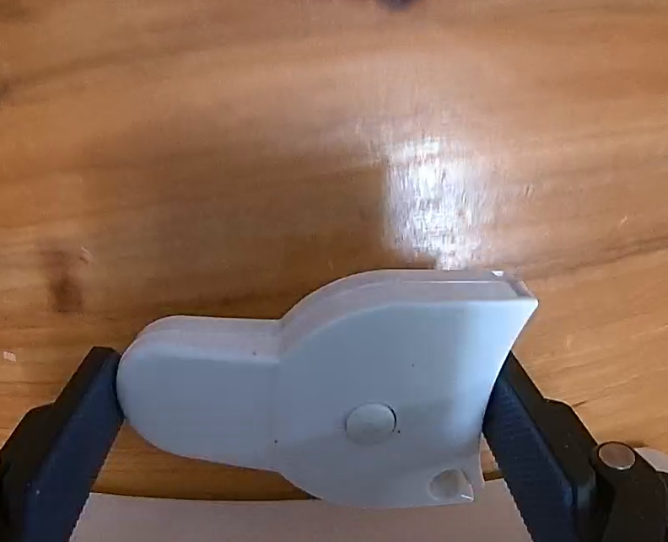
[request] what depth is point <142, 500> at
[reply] about 157 mm
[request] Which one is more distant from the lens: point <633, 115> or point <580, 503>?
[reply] point <633, 115>
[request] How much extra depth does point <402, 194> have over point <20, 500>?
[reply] about 80 mm
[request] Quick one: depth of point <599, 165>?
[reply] about 146 mm
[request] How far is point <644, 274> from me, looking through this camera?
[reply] about 150 mm
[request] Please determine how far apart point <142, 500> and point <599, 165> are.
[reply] about 184 mm
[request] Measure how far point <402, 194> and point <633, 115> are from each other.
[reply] about 83 mm
